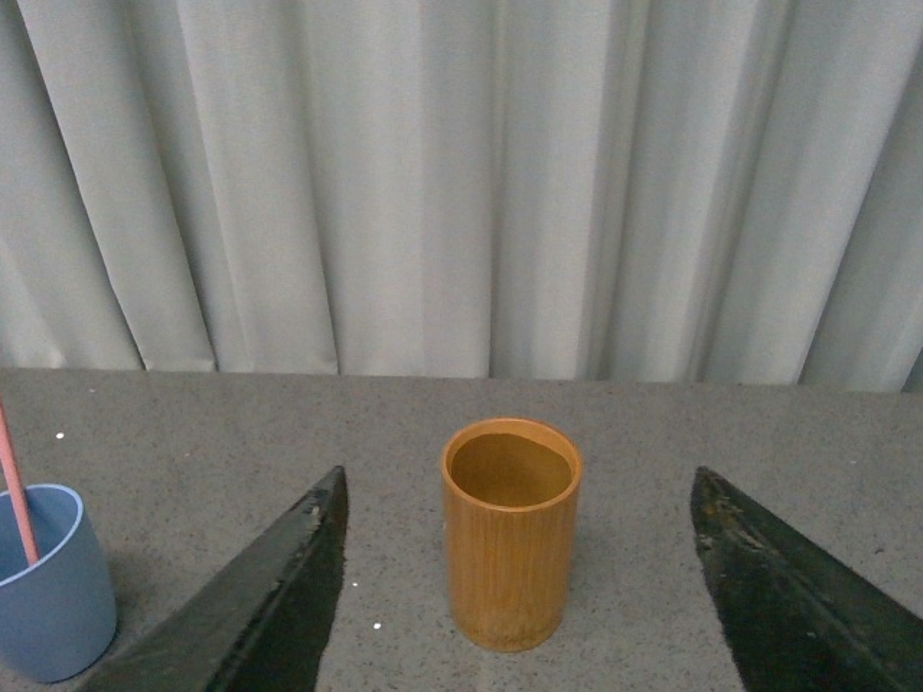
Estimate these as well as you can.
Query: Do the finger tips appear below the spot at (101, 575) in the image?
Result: No
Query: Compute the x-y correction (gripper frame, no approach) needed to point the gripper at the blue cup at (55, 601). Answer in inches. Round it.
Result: Left: 9 inches, down: 8 inches
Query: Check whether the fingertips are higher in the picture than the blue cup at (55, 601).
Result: Yes
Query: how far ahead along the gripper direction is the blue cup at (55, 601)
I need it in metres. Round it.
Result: 0.13 metres
